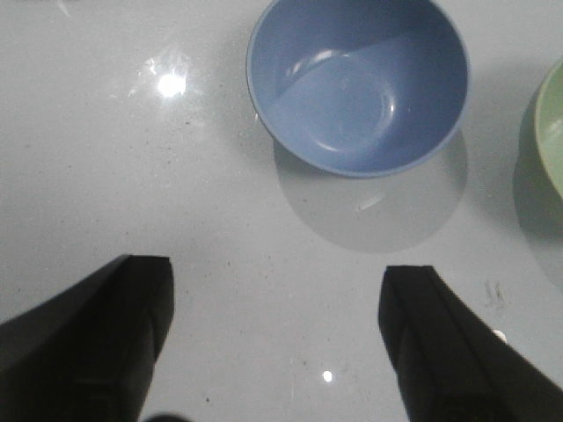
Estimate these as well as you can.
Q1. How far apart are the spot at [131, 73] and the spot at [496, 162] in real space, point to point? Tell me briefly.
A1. Around 10.6 in.

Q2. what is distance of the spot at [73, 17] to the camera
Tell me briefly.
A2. The depth is 12.9 in.

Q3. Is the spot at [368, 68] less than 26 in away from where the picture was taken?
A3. Yes

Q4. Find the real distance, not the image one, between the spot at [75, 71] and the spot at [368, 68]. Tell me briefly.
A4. Roughly 8.4 in in a straight line.

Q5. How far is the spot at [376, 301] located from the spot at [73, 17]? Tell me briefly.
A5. Looks like 11.9 in.

